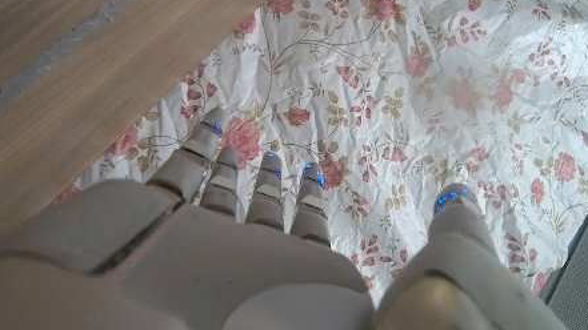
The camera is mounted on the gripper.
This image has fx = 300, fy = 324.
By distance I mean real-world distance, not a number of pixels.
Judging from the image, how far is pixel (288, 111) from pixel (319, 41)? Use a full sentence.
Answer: The distance of pixel (288, 111) from pixel (319, 41) is about 137mm.
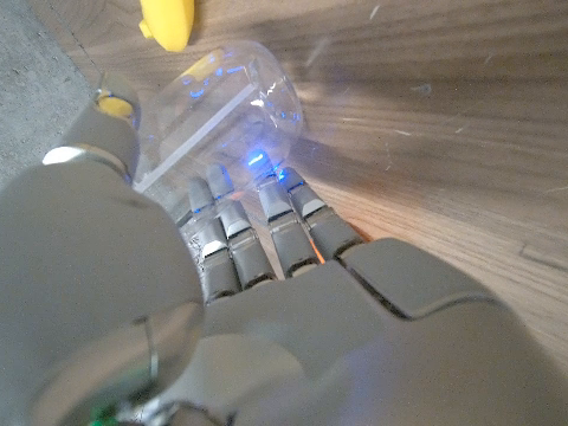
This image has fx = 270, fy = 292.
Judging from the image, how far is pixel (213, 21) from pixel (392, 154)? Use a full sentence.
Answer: The distance of pixel (213, 21) from pixel (392, 154) is about 142mm.
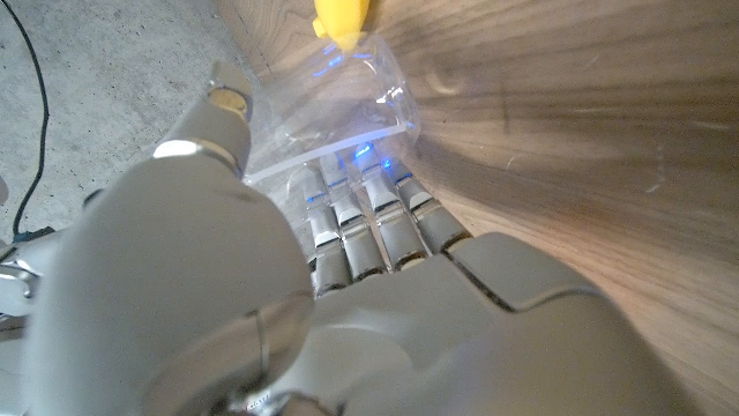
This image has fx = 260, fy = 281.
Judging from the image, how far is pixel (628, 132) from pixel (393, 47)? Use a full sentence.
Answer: The distance of pixel (628, 132) from pixel (393, 47) is about 130mm.
